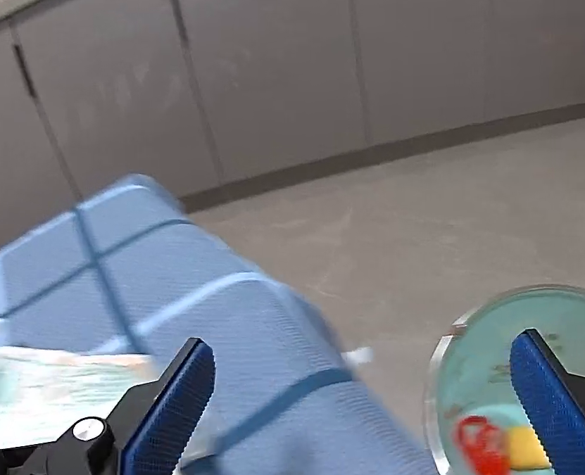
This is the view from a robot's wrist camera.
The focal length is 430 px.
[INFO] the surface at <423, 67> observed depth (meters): 1.084
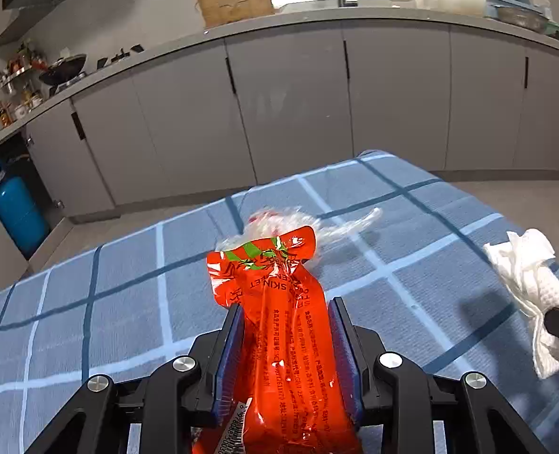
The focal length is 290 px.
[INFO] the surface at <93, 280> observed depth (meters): 0.319
